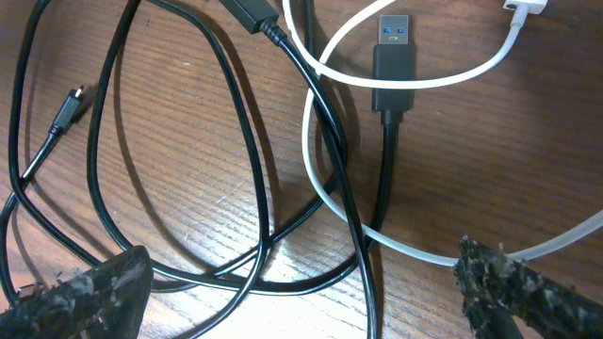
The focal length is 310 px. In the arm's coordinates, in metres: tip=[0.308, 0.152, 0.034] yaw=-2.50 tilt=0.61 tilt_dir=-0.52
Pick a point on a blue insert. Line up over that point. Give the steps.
Blue insert: pixel (387, 33)
Where the gripper would land: (324, 258)
Gap right in the picture: about 0.029 m
Gap up in the picture: about 0.096 m
Picture right, in the arm's axes = (cos(yaw), sin(yaw)) = (cos(-2.50), sin(-2.50)) = (-0.801, -0.598)
Picture up, in the arm's axes = (-sin(yaw), cos(yaw)) = (0.598, -0.801)
Move = gap right * picture right + gap up * picture up = 0.029 * (-0.801, -0.598) + 0.096 * (0.598, -0.801) = (0.034, -0.094) m
Target = tip + move = (0.308, 0.152) + (0.034, -0.094) = (0.342, 0.058) m
Length of the move = sqrt(0.034^2 + (-0.094)^2) = 0.100 m
Already lined up (within 0.02 m)? 0.100 >= 0.02, so no
